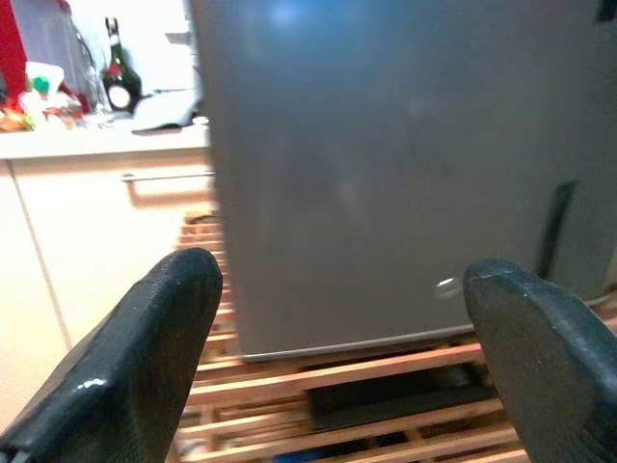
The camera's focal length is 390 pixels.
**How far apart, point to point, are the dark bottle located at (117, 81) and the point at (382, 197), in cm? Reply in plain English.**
A string stretched from the dark bottle located at (117, 81) to the point at (382, 197) would measure 88.0 cm.

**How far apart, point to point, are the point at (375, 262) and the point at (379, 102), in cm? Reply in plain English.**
A string stretched from the point at (375, 262) to the point at (379, 102) would measure 13.5 cm.

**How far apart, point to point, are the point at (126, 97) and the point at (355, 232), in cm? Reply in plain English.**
A string stretched from the point at (126, 97) to the point at (355, 232) would measure 85.0 cm.

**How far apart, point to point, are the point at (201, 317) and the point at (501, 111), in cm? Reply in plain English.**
A string stretched from the point at (201, 317) to the point at (501, 111) would measure 29.4 cm.

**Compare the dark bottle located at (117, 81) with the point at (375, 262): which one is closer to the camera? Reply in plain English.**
Of the dark bottle located at (117, 81) and the point at (375, 262), the lower depth value goes to the point at (375, 262).

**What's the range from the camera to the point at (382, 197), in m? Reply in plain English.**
In camera coordinates, the point at (382, 197) has a depth of 0.319 m.

